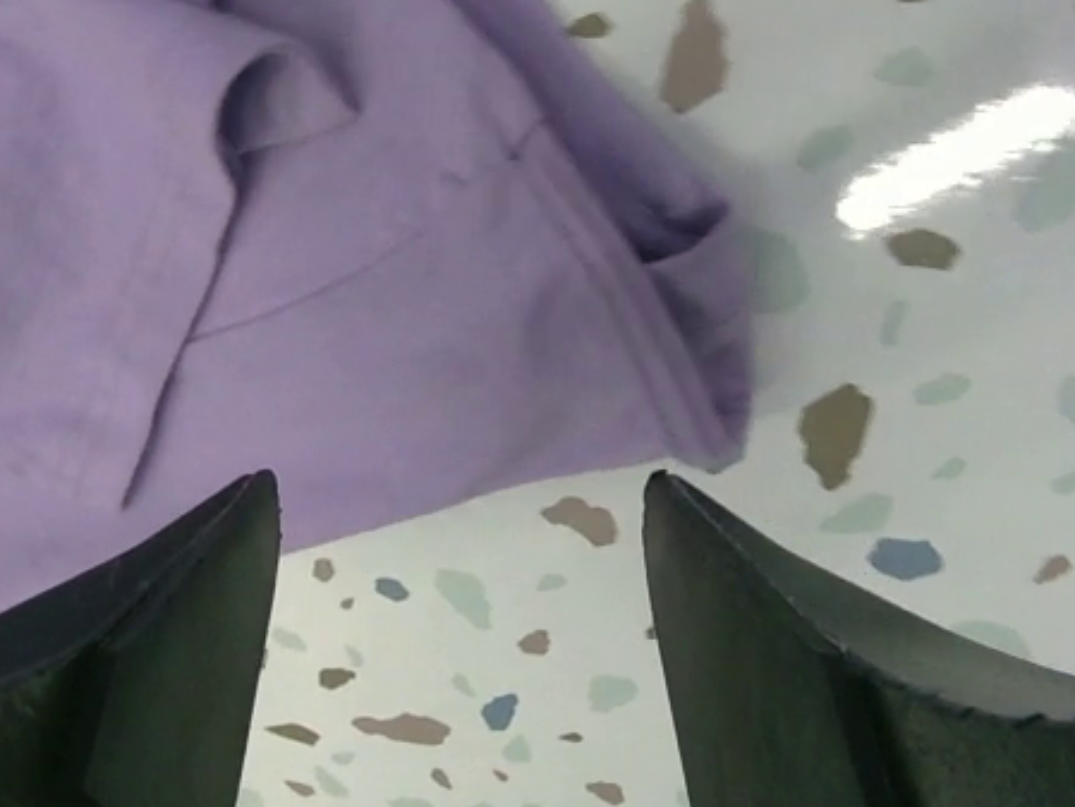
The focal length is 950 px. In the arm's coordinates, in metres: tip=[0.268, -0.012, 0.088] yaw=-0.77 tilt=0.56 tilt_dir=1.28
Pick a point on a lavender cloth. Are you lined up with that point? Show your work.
Lavender cloth: pixel (152, 195)
Where the gripper would land: (556, 329)
Gap right in the picture: about -0.103 m
Gap up in the picture: about 0.027 m
Picture right, in the arm's axes = (cos(yaw), sin(yaw)) = (cos(-0.77), sin(-0.77)) = (0.718, -0.696)
Picture up, in the arm's axes = (-sin(yaw), cos(yaw)) = (0.696, 0.718)
Move = gap right * picture right + gap up * picture up = -0.103 * (0.718, -0.696) + 0.027 * (0.696, 0.718) = (-0.055, 0.091) m
Goal = tip + move = (0.268, -0.012) + (-0.055, 0.091) = (0.213, 0.079) m
Length of the move = sqrt((-0.055)^2 + 0.091^2) = 0.106 m
Lined up (within 0.02 m)? 0.106 >= 0.02, so no
